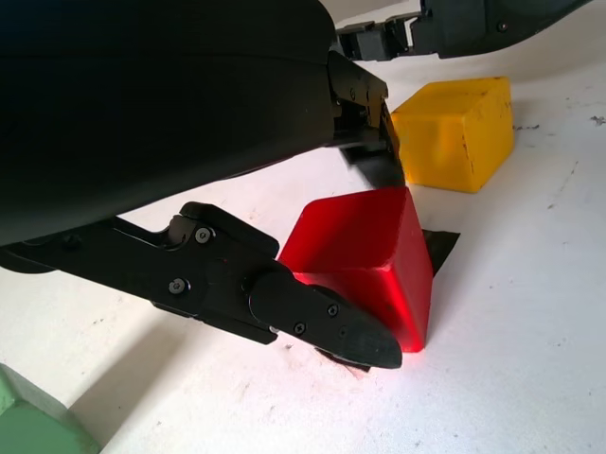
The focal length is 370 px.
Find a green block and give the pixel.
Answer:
(29,426)

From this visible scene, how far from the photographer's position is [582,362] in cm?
13.4
